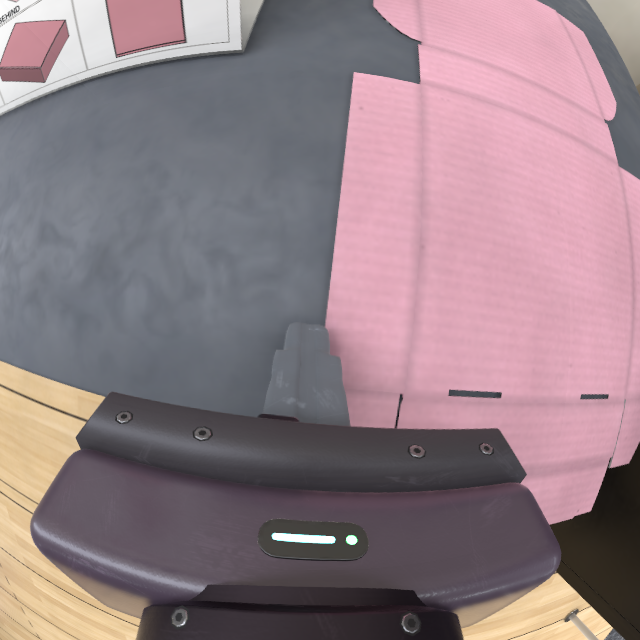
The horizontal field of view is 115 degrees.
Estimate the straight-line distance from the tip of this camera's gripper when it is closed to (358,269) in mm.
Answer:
47

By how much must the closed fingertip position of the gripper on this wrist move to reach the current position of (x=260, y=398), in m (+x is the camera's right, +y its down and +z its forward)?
(-0.025, 0.032, 0.004)

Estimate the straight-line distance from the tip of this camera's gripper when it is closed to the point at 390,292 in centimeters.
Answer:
5.1

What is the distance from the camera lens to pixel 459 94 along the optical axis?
171 mm

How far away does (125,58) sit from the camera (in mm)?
159

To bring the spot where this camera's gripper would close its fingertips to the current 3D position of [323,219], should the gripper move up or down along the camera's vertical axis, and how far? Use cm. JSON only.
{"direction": "up", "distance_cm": 6.6}

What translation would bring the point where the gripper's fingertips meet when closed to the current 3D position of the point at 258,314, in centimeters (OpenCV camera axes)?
(-2.6, -1.4, 0.5)

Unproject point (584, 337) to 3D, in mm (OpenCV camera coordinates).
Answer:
(184, 12, 168)

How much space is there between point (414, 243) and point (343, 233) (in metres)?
0.04

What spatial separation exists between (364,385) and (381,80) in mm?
198

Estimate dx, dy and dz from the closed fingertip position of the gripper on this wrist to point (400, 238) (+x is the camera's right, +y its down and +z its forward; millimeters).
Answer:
(51, -56, 4)

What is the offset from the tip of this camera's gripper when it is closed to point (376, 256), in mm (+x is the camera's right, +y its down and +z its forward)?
(37, -45, 4)

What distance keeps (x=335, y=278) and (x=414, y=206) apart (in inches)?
2.47

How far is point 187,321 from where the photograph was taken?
168 millimetres

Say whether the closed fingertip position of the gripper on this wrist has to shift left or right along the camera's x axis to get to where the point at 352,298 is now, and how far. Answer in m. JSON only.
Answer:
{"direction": "right", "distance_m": 0.024}

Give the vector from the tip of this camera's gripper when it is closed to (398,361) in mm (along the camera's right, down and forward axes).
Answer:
(49, 11, 3)

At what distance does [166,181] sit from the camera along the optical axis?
169 mm

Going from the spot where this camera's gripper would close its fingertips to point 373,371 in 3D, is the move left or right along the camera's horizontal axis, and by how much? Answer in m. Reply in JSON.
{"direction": "right", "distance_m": 0.035}

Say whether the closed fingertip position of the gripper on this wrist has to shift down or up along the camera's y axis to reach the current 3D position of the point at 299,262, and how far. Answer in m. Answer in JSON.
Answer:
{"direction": "up", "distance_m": 0.042}

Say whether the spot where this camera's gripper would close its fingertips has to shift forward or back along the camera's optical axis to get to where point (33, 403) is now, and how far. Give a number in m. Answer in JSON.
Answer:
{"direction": "forward", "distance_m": 0.831}
